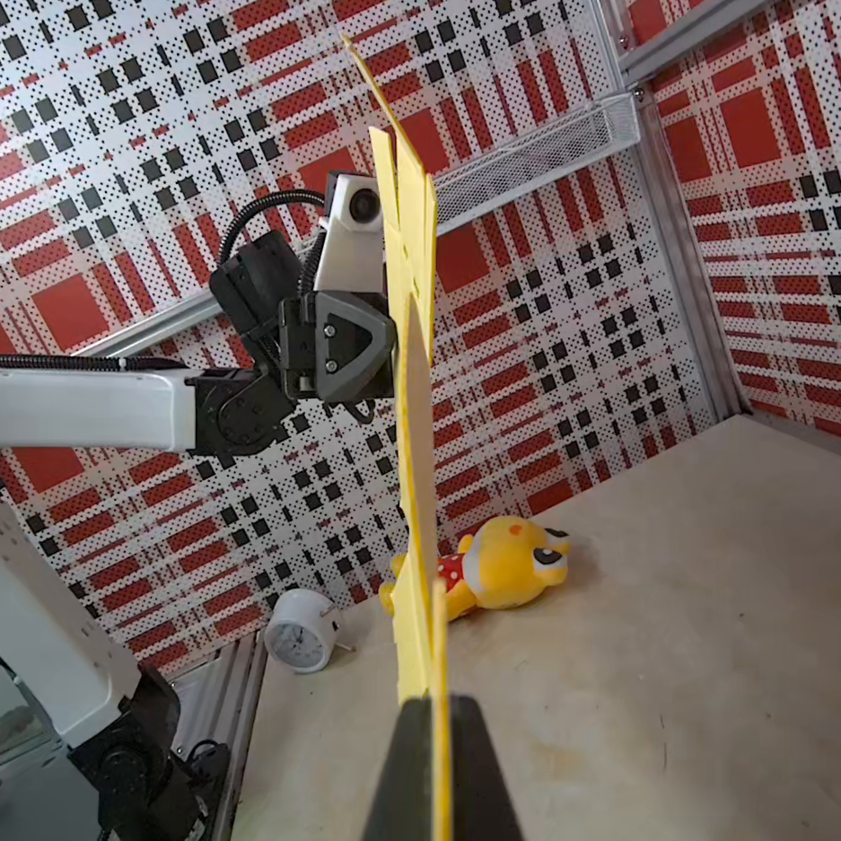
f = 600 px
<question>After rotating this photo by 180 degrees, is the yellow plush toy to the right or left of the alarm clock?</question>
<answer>left</answer>
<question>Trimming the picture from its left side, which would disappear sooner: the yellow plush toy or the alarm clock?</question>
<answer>the alarm clock</answer>
